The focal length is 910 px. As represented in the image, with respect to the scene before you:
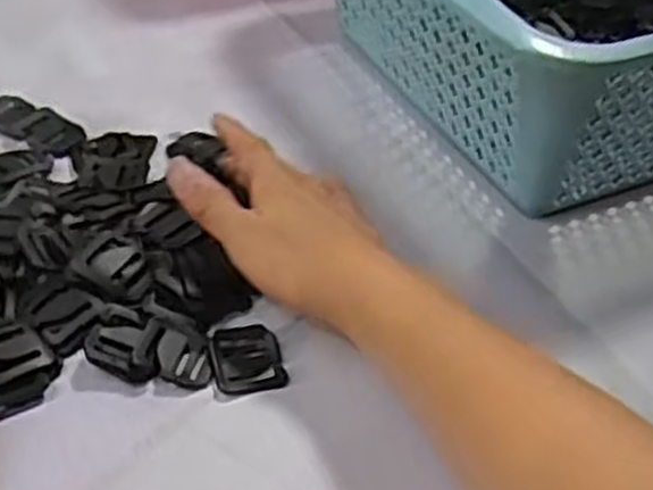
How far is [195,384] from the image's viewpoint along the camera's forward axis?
398 mm

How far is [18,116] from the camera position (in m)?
0.543

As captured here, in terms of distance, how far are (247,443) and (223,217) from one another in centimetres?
10.2

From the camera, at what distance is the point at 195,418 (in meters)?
0.385

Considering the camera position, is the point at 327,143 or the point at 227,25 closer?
the point at 327,143

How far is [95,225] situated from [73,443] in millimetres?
124

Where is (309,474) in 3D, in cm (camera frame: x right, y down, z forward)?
(-0.7, 9.4, 36.4)

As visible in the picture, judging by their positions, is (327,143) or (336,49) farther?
(336,49)

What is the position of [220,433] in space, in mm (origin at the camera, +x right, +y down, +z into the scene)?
(-44, 79, 379)

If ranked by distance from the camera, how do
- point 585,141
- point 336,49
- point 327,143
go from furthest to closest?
point 336,49
point 327,143
point 585,141

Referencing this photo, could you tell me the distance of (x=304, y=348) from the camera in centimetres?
41.4

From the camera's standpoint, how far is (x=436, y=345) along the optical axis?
1.089ft

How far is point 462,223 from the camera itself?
1.616 feet

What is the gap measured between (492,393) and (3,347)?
8.54 inches

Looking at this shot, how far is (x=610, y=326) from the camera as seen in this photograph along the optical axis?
42.8cm

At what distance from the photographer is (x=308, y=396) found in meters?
0.394

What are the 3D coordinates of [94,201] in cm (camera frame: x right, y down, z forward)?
(-11.3, -2.0, 46.3)

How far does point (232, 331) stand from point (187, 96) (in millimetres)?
208

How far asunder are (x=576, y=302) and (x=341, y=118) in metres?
0.196

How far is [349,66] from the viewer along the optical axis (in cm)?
60.2

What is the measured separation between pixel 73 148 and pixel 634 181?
31.5 cm

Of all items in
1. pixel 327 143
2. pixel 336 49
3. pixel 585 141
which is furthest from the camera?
pixel 336 49
